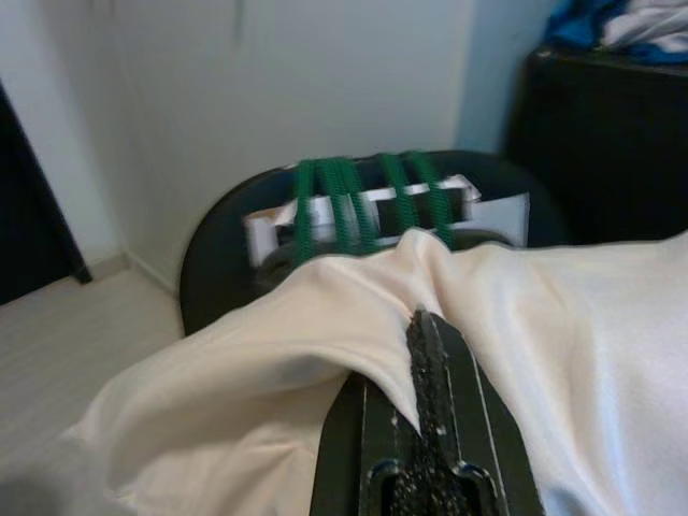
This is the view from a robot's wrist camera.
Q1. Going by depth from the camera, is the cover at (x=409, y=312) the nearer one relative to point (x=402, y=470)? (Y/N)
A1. N

